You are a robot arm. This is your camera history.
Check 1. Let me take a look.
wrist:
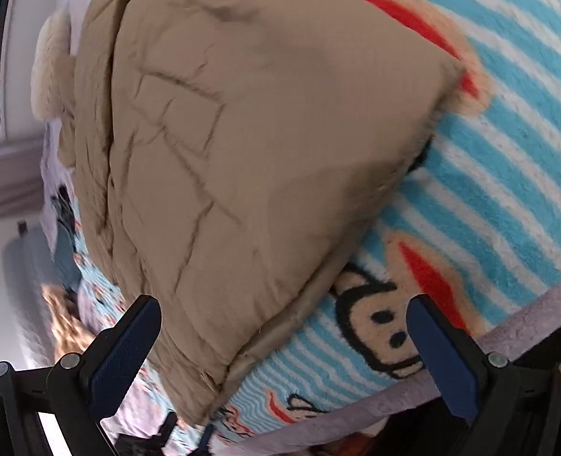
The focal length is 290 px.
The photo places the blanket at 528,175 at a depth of 7.4 centimetres.
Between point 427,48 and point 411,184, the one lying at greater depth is point 411,184.
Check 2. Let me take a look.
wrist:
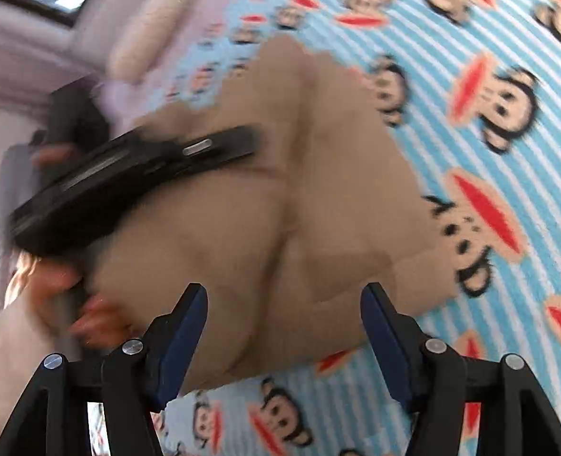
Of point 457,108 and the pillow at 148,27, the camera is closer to point 457,108.
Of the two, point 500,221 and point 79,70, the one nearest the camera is point 500,221.
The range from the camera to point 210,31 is 48.1 centimetres.
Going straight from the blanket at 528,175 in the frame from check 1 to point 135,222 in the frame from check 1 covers 30.9 centimetres.
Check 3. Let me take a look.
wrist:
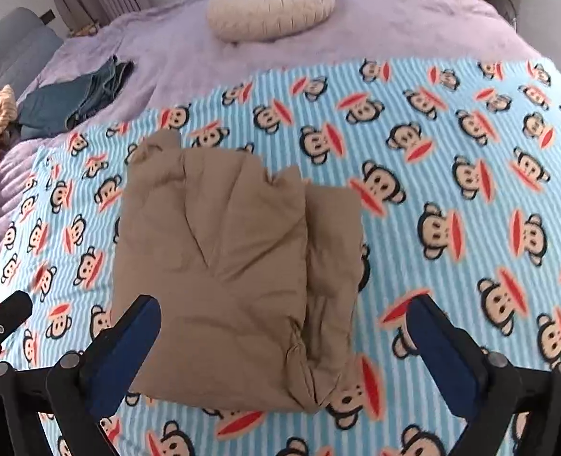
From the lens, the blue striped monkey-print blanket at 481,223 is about 34.0 centimetres away.
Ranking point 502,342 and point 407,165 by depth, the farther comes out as point 407,165.
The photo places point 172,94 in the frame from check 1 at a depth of 18.0 centimetres.
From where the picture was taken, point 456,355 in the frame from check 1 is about 6.7 centimetres away.
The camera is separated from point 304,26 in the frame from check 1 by 10.0 centimetres.
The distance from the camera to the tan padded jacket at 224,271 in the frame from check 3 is 27.3 centimetres.
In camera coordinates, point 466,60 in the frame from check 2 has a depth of 17.6 centimetres.
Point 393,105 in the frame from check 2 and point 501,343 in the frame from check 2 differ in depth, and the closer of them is point 501,343 in the frame from check 2.
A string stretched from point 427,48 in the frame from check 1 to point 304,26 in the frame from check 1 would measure 5.2 centimetres.
